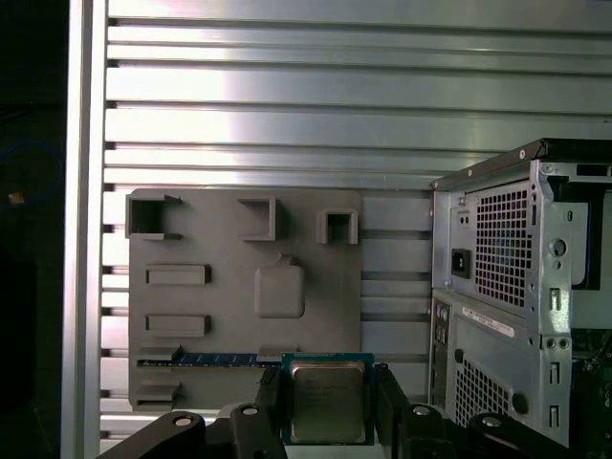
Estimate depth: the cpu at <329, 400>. 15cm
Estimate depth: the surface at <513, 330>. 22cm
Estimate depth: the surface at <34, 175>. 120cm
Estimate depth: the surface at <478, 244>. 29cm
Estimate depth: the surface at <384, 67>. 36cm
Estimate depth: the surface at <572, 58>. 37cm
